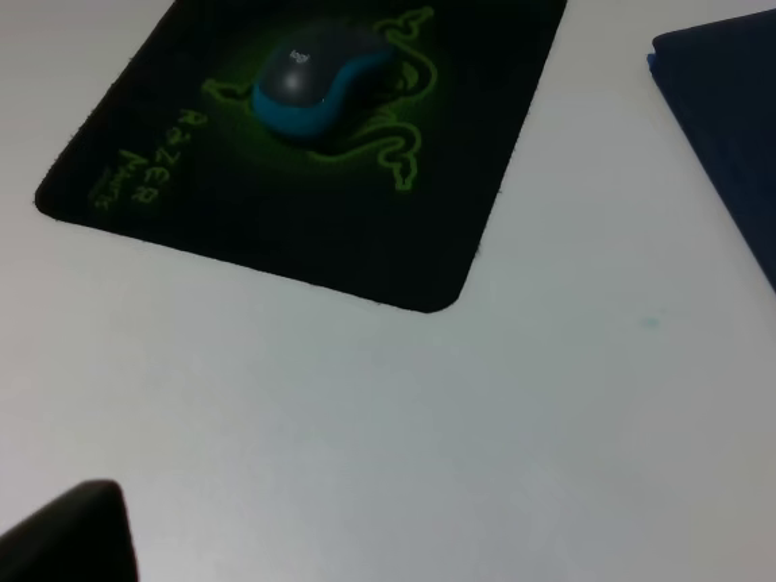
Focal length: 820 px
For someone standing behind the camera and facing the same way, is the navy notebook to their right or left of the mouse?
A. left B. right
B. right
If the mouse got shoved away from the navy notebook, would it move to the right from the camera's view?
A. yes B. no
B. no
